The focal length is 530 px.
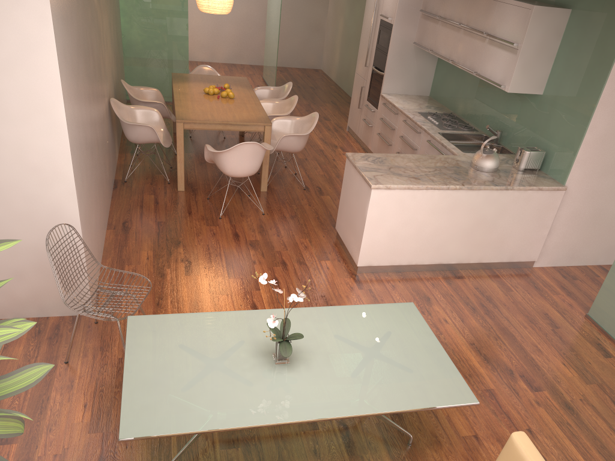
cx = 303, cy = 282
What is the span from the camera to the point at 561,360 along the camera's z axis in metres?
4.18

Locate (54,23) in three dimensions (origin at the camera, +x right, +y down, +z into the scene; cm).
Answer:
(-140, -145, 297)

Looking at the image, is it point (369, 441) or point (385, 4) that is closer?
point (369, 441)

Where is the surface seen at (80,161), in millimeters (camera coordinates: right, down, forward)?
(-1556, -838, 3693)

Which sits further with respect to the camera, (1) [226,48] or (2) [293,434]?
(1) [226,48]

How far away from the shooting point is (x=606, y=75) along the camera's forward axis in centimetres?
439

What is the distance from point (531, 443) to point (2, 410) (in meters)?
2.11

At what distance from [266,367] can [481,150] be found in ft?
10.5

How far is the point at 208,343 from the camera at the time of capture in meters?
3.05

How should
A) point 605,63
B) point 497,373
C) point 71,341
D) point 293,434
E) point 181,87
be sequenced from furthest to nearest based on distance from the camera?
point 181,87, point 605,63, point 497,373, point 71,341, point 293,434

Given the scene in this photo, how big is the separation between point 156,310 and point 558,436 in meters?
3.02

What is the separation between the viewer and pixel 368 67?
7.60 m

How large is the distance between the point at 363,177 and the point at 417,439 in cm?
229

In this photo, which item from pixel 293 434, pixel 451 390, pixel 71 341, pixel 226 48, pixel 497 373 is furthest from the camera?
pixel 226 48

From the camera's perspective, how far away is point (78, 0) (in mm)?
3911

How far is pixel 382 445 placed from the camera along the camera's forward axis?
3.28m

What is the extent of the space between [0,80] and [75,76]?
2.21 feet

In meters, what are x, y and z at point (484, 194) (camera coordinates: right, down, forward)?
(1.62, -0.78, 4.74)

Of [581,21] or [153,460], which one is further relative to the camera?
[581,21]

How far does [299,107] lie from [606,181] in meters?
5.72

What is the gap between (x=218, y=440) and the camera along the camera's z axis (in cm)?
318

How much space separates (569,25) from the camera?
4774 millimetres

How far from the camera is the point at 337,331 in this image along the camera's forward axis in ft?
10.7
